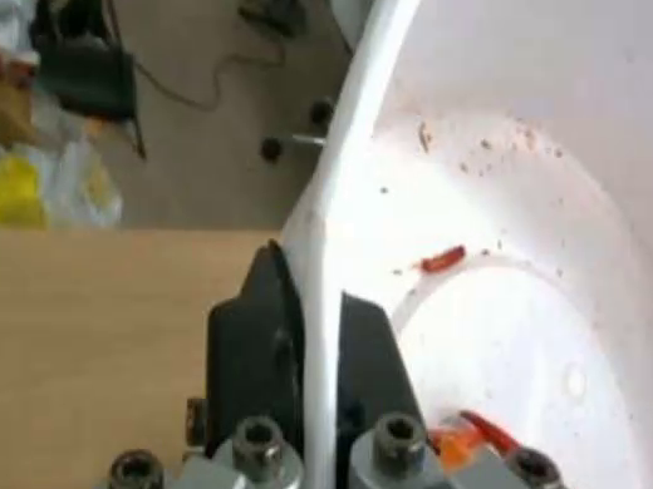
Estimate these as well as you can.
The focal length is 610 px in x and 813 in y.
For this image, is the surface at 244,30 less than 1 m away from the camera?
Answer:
no
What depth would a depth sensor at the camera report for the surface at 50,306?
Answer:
0.58 m
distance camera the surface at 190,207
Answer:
2.02 m
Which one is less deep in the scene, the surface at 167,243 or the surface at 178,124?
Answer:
the surface at 167,243
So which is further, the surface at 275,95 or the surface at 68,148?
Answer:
the surface at 275,95
